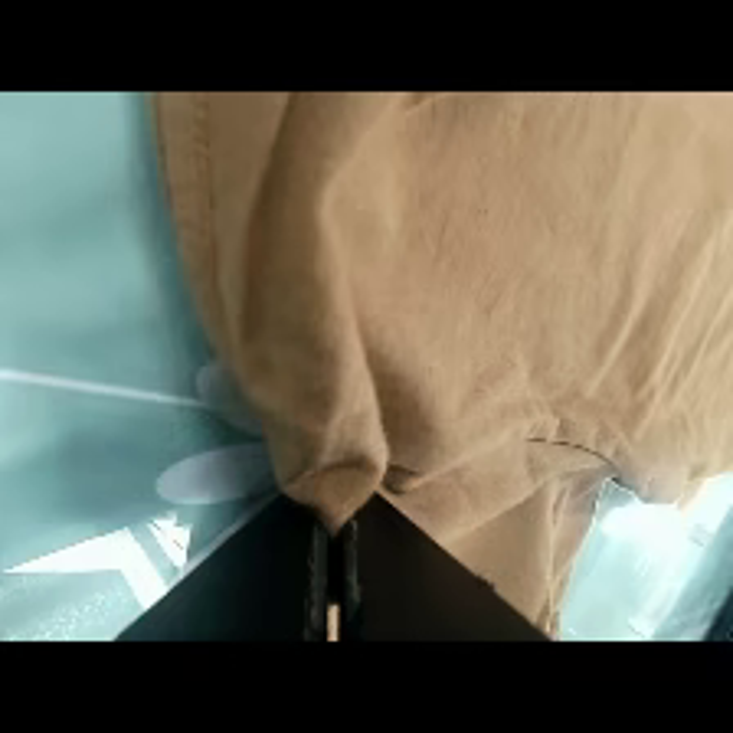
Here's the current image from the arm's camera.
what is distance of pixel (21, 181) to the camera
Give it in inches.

4 in.

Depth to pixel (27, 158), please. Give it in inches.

4 in.

